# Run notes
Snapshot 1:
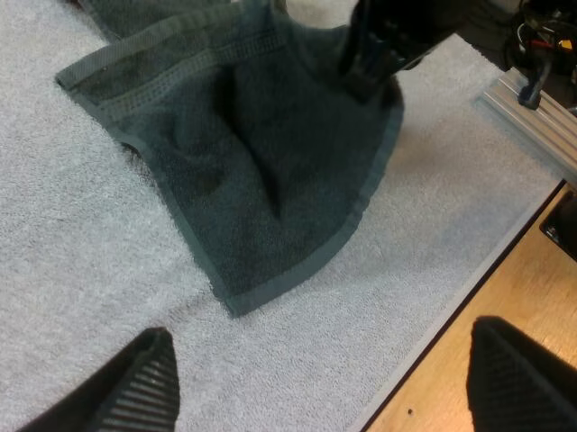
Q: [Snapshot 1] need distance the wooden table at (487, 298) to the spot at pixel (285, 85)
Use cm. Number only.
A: 25.6
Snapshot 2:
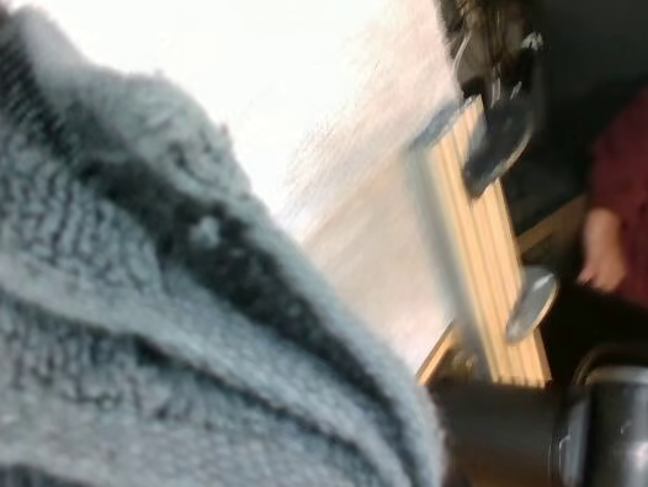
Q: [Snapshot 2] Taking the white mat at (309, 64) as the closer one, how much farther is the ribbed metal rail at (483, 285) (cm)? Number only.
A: 13.7
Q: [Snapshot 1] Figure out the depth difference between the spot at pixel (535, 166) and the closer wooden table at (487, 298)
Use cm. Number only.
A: 11.0
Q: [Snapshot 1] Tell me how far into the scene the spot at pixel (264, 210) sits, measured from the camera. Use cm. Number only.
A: 44.1
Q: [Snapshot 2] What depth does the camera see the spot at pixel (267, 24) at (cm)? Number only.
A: 31.1
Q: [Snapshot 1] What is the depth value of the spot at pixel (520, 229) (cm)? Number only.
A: 52.2
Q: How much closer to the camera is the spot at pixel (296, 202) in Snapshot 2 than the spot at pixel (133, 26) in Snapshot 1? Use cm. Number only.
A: 15.5
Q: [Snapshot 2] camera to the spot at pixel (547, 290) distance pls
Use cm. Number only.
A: 50.3
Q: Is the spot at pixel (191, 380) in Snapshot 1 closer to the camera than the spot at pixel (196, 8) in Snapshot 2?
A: No
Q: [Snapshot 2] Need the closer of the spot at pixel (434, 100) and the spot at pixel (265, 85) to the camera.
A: spot at pixel (265, 85)
